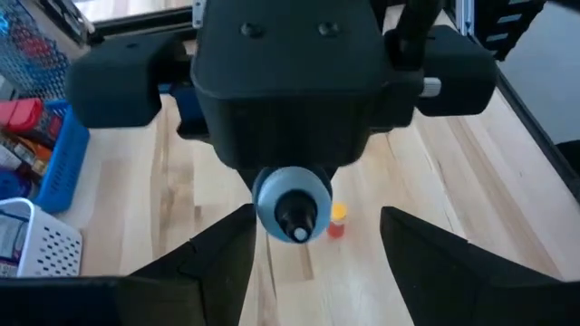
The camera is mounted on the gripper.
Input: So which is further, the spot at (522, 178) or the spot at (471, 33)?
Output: the spot at (471, 33)
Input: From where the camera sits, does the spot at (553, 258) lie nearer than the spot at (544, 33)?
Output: yes
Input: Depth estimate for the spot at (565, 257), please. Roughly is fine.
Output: ~309 millimetres
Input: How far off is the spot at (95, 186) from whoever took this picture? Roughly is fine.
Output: ~391 millimetres
